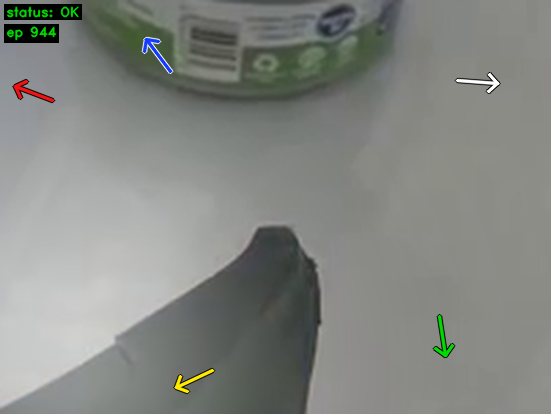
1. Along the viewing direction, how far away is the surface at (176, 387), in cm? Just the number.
7.0
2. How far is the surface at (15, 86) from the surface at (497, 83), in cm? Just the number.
11.5
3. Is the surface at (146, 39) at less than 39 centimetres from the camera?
Yes
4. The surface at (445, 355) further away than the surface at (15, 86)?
No
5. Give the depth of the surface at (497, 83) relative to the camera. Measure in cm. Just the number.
22.2
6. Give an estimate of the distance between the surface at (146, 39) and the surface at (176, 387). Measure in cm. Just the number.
14.0
